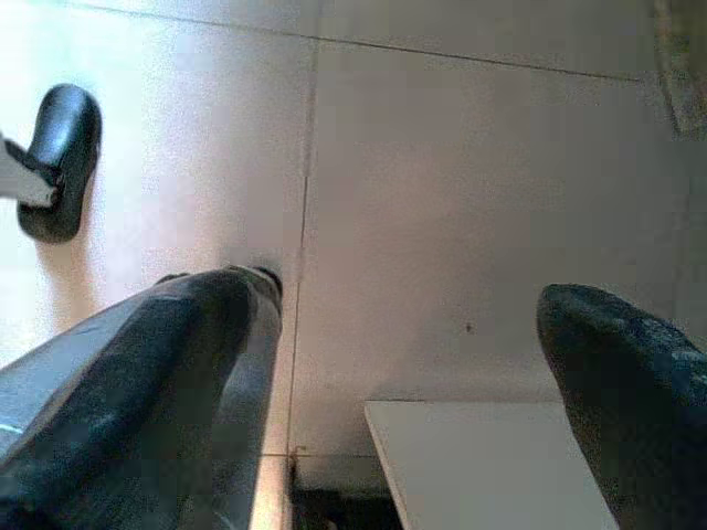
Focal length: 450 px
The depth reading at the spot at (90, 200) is 0.570 metres.
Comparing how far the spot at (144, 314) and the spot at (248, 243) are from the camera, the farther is the spot at (248, 243).
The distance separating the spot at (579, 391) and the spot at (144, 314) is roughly 0.079 metres.
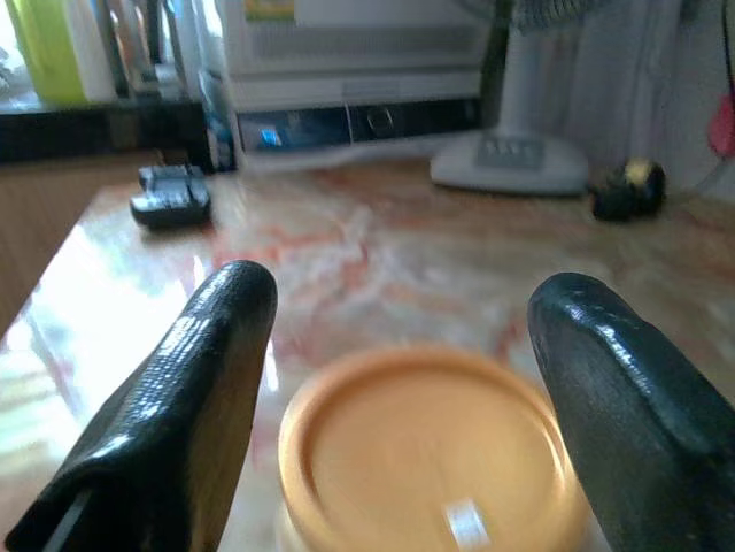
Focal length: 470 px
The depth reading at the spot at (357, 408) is 0.219 metres.
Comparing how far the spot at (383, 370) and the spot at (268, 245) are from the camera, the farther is the spot at (268, 245).
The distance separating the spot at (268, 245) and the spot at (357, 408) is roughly 0.338 metres.
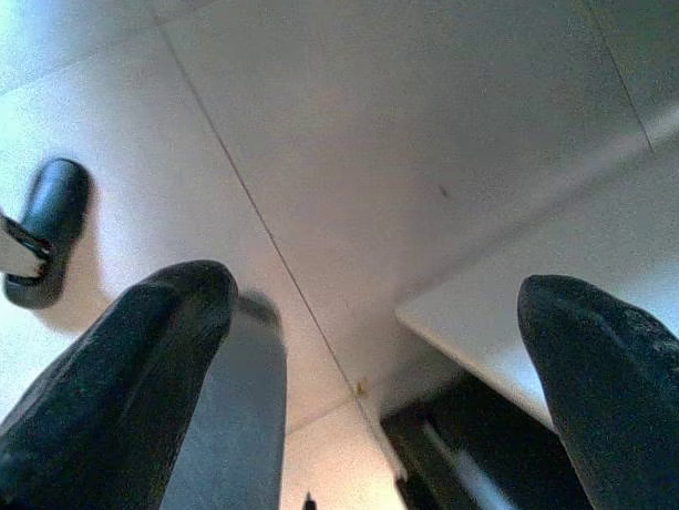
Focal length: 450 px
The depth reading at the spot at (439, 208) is 0.638 metres.
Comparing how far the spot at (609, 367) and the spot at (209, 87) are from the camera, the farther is the spot at (209, 87).
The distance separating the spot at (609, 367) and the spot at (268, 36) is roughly 0.606 metres.
